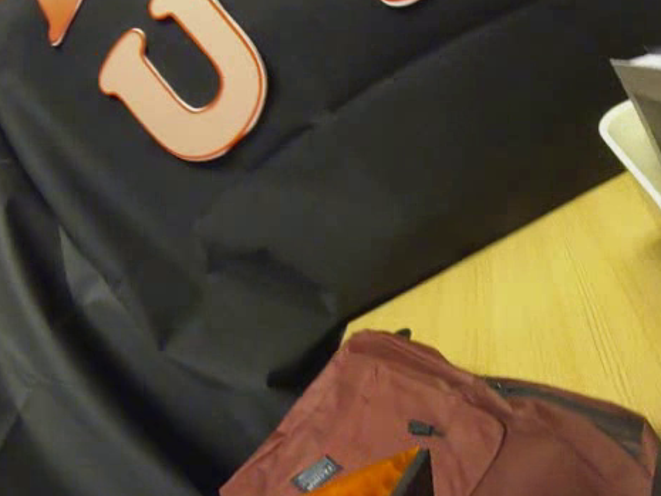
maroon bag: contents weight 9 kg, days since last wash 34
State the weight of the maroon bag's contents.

9 kg

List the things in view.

A black cloth with orange-edged lettering, a maroon bag, a pale wooden surface, an orange pointed object and part of a white-rimmed item.

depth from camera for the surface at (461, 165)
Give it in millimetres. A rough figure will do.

~597 mm

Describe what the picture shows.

A maroon zippered bag rests on a light wooden surface beside a large black cloth with pale, orange-outlined lettering.

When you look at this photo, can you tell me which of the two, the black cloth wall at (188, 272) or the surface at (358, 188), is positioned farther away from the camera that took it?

The black cloth wall at (188, 272)

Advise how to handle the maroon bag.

Grip a fold of its fabric gently.

